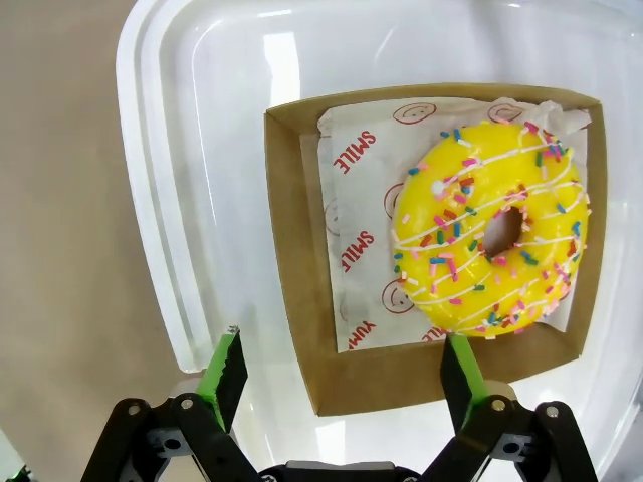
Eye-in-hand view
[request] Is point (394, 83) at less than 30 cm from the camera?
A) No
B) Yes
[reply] B
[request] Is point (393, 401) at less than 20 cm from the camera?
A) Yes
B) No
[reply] A
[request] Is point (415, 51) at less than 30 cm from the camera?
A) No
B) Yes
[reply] B
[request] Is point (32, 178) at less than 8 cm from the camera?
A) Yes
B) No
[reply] B
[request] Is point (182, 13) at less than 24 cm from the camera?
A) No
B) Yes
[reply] B
